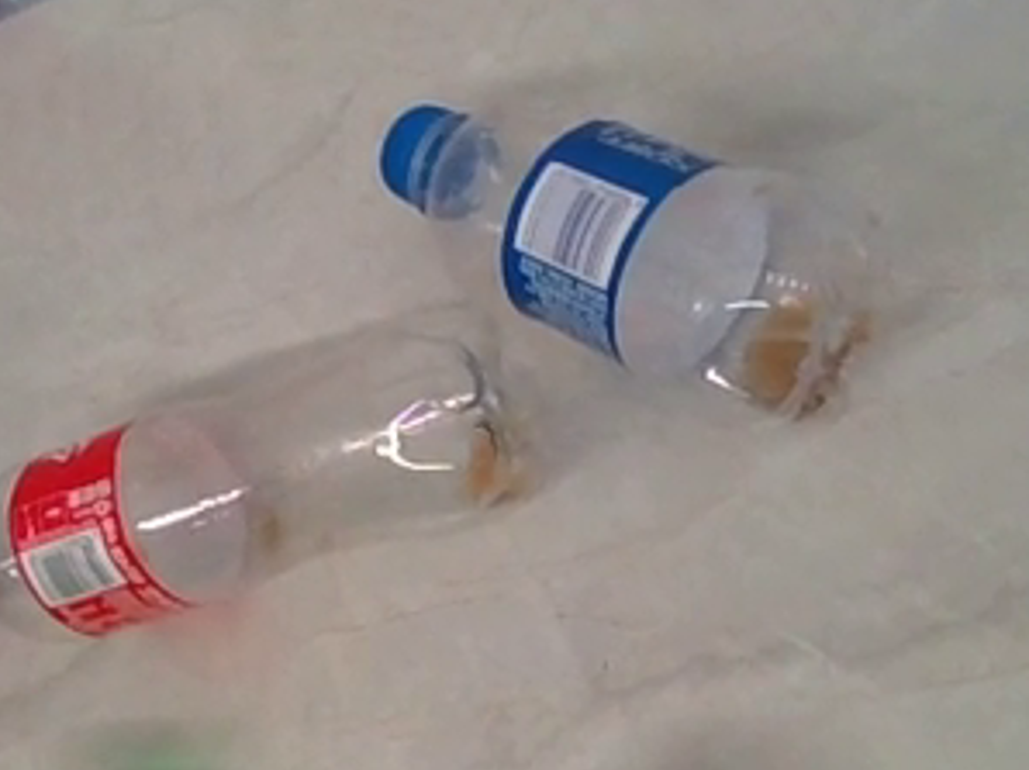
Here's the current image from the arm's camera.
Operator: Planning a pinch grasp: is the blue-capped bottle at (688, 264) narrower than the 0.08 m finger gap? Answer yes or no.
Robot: Yes
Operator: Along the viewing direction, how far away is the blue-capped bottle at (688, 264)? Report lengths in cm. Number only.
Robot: 32
